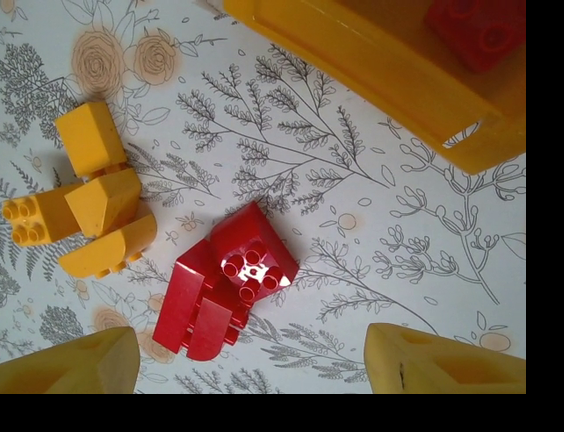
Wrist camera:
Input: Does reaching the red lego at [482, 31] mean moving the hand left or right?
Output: right
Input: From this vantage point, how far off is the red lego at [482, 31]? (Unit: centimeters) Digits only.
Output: 11.8
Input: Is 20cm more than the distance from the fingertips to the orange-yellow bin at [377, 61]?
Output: yes
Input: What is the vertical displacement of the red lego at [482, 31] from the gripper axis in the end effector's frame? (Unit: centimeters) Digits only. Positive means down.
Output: -7.8
